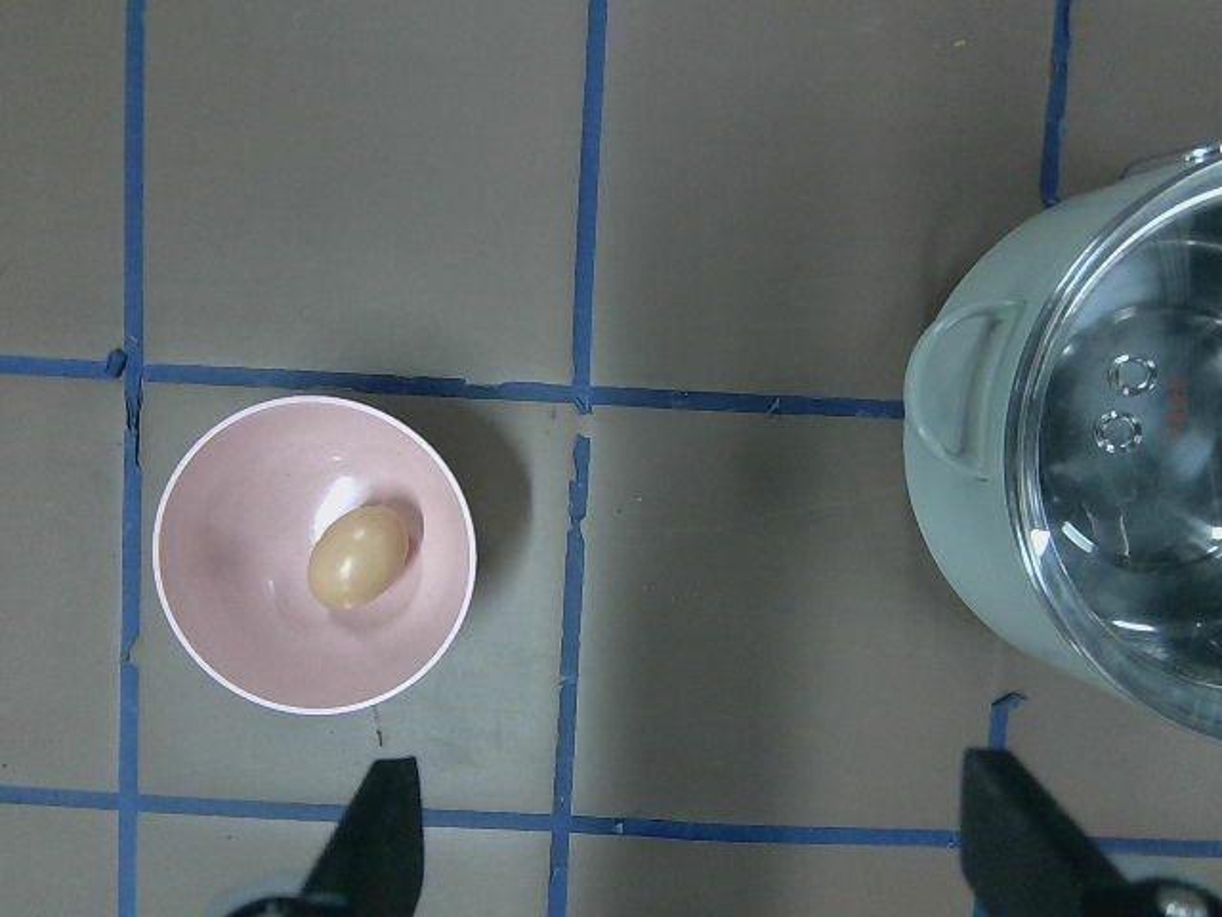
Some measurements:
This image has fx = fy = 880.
1. Can you estimate how wide the egg actually is? I need it in inches.
Looks like 1.7 inches.
2. Tell me how long the egg is, end to end. I need it in inches.
2.5 inches, roughly.
3. Estimate the true distance between the pink bowl located at (212,633) and the egg located at (359,554). I need it in inches.
Around 3.1 inches, point to point.
